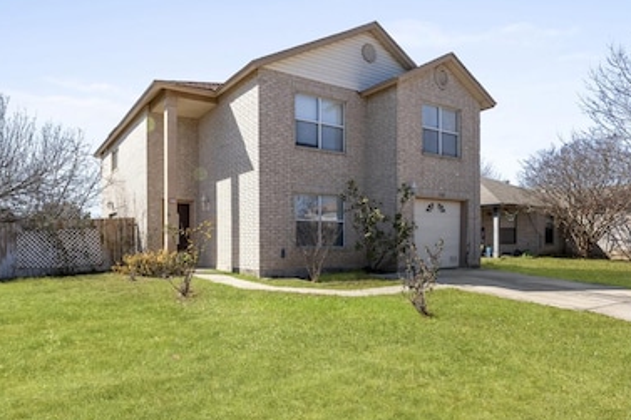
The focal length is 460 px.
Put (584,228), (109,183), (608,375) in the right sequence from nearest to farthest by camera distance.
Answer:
(608,375) → (109,183) → (584,228)

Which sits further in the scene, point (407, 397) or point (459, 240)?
point (459, 240)

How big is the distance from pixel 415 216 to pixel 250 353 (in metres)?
9.93

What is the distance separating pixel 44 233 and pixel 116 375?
11322mm

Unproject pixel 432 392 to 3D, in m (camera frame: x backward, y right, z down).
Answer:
(-4.84, 1.21, 1.91)

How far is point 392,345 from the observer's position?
6.35 metres

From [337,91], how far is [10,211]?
12107 mm

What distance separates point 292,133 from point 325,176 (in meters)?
1.71

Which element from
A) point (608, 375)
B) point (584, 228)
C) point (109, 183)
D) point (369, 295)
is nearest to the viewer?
point (608, 375)

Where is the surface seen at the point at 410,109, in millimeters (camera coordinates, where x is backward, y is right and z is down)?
(-14875, 2892, -3079)

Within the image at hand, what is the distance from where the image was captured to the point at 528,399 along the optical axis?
4.76 m

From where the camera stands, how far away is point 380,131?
49.0 feet

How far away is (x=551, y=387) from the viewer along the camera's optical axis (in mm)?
5088

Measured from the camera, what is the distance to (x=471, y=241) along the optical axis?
16328 mm

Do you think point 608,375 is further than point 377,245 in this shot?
No

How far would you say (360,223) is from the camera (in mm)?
14193

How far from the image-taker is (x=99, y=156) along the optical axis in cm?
2365

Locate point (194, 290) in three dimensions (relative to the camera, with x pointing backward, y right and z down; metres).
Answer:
(-10.02, -2.70, 1.79)

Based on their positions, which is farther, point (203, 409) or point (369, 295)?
point (369, 295)

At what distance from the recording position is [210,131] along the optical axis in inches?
613

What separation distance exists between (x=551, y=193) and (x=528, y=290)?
1709 cm

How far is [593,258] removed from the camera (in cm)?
2573

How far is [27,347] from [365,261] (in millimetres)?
10212
